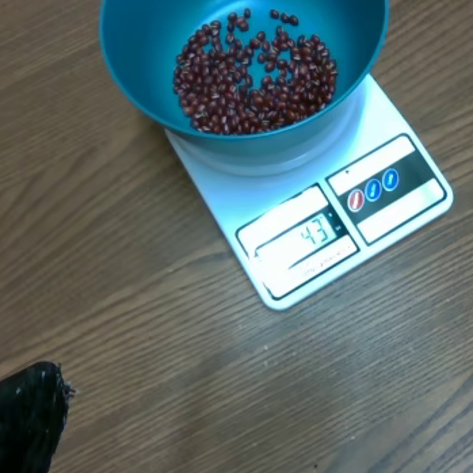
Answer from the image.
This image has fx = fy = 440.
depth at the blue bowl near column 151, row 16:
291 millimeters
offset from gripper axis to the blue bowl near column 151, row 16:
Left 86 millimeters, up 73 millimeters
L/R of the scale near column 316, row 205 w.r.t. gripper:
Right
